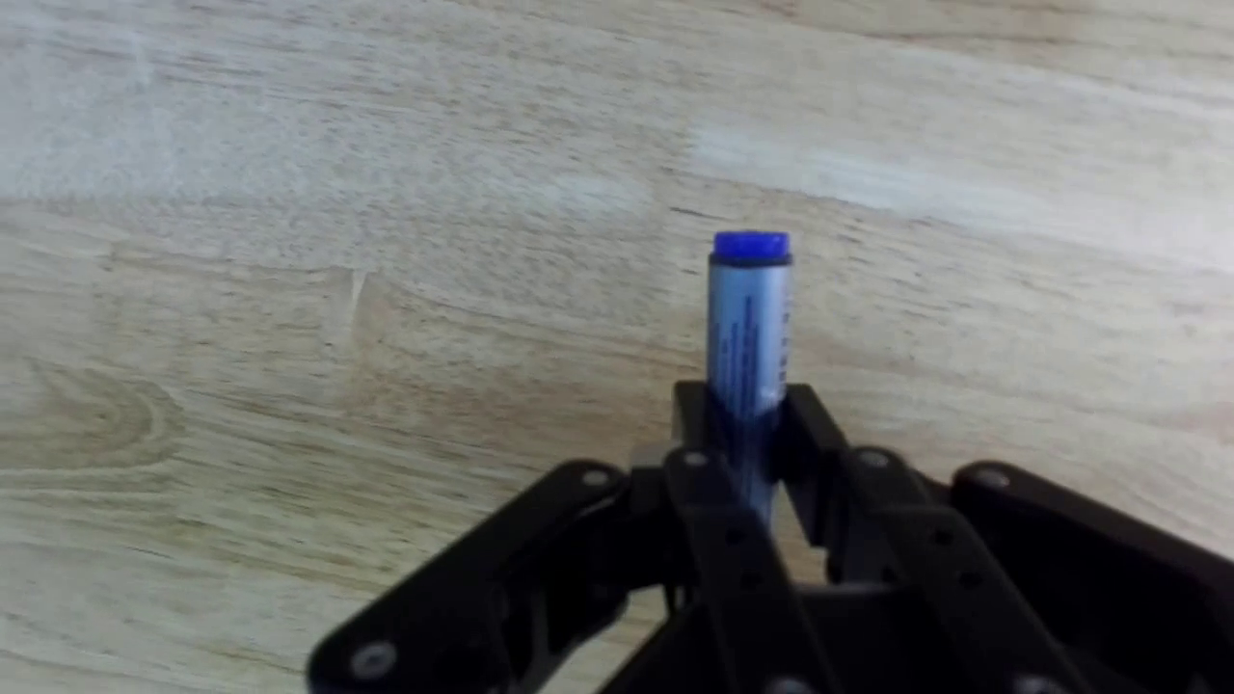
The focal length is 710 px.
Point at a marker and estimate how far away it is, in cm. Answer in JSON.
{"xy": [748, 338], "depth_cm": 15.6}
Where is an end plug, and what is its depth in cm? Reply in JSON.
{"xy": [751, 247], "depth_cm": 15.5}
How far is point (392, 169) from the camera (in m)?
0.231
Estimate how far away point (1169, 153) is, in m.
0.222
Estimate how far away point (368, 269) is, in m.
0.235
